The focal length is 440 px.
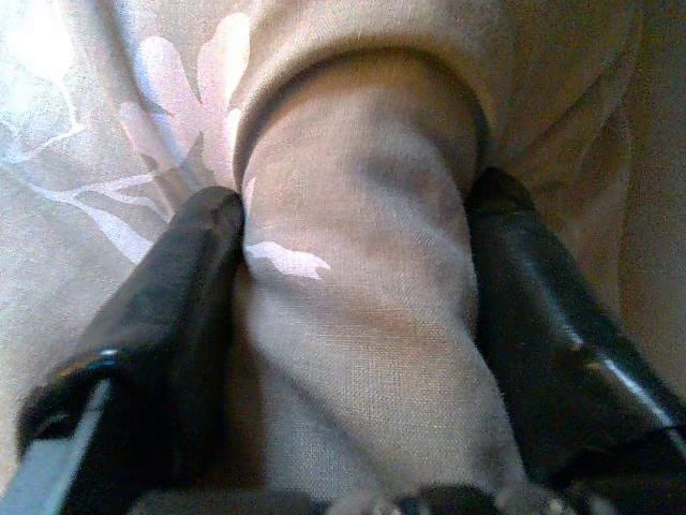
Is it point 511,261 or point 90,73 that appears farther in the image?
point 90,73

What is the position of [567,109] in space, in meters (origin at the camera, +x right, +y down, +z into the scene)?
(0.050, -0.032, 0.094)

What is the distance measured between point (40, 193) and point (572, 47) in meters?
0.121

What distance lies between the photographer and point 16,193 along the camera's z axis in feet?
0.328

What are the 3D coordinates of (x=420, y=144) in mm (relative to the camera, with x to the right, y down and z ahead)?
(12, -17, 66)

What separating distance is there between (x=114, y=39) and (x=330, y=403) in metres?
0.095

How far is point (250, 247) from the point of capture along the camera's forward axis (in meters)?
0.071

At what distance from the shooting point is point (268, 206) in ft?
0.229

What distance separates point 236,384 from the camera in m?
0.065

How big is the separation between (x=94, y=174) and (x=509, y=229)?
9.3 centimetres

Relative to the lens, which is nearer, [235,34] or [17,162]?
[235,34]

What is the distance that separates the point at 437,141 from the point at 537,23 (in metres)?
0.032

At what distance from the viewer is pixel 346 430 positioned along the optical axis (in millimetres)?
57

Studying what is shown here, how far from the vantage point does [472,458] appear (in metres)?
0.055

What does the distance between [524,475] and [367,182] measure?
0.153ft

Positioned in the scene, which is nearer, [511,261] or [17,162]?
[511,261]

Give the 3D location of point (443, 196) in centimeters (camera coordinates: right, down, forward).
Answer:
(1.6, -0.9, 6.9)

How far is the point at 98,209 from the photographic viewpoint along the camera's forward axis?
0.100 metres

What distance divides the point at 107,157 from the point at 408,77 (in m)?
0.075

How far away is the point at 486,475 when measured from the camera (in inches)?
2.19

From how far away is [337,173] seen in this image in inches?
2.50
